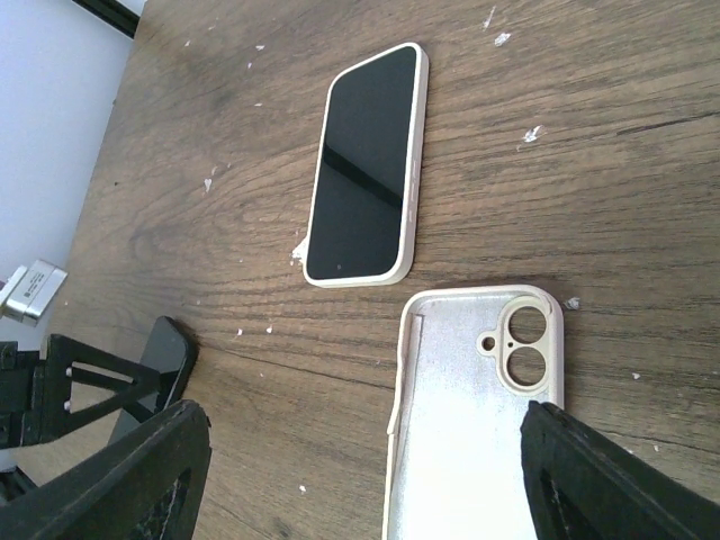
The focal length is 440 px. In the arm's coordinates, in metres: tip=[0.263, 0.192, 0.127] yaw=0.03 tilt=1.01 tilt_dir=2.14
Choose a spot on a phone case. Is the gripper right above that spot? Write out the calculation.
Phone case: pixel (453, 483)
Spot straight below the gripper: (541, 434)
Gap right in the image ≈ -0.041 m
Gap up in the image ≈ -0.020 m
Image right, in the arm's axes = (cos(yaw), sin(yaw)) = (cos(0.03), sin(0.03)) = (1.000, 0.030)
Image up, in the arm's axes = (-sin(yaw), cos(yaw)) = (-0.030, 1.000)
Move = gap right × image right + gap up × image up = -0.041 × (1.000, 0.030) + (-0.020) × (-0.030, 1.000) = (-0.040, -0.021) m
Goal = tip + move = (0.263, 0.192) + (-0.040, -0.021) = (0.223, 0.171) m
Distance to move = √((-0.040)² + (-0.021)²) = 0.045 m
Lined up (within 0.02 m)? 0.045 ≥ 0.02, so no
